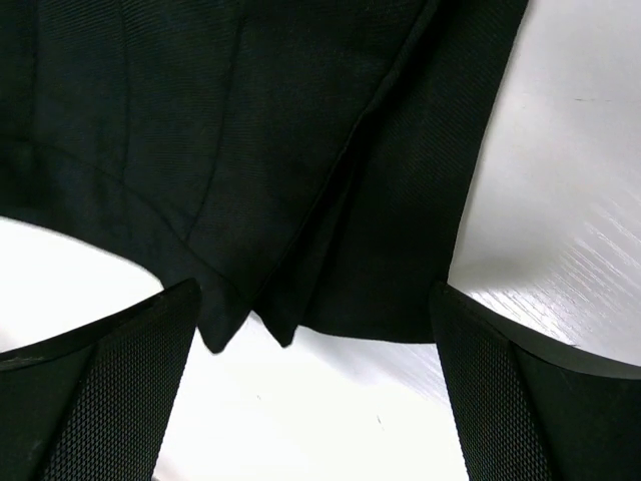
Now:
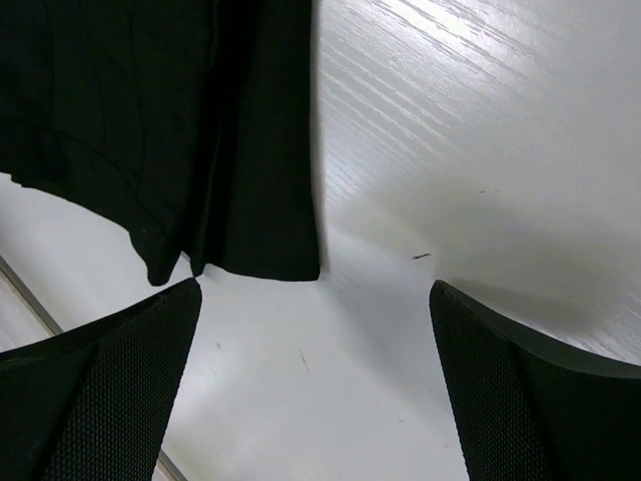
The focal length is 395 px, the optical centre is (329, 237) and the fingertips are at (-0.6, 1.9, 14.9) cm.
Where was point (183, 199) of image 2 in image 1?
[277, 256]
